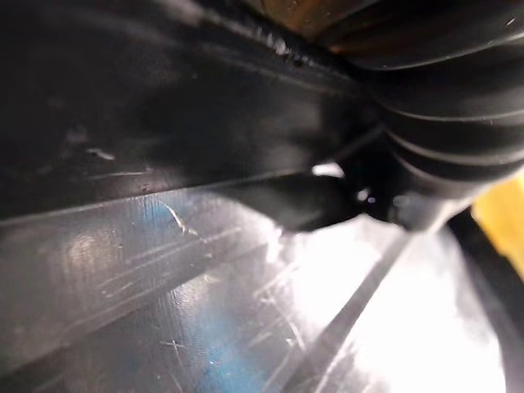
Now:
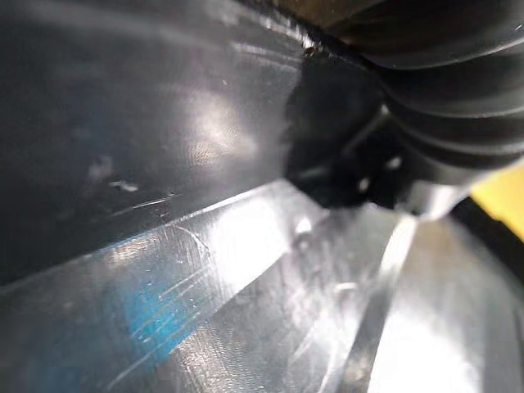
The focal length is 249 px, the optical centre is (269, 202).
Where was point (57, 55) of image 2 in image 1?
on the gripper
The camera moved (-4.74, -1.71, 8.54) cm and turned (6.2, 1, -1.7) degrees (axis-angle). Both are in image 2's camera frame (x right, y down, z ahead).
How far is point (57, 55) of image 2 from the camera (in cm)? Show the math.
Same point in image 1: it moves with the camera, so can't triangulate
Depth ≈ 3.3 cm
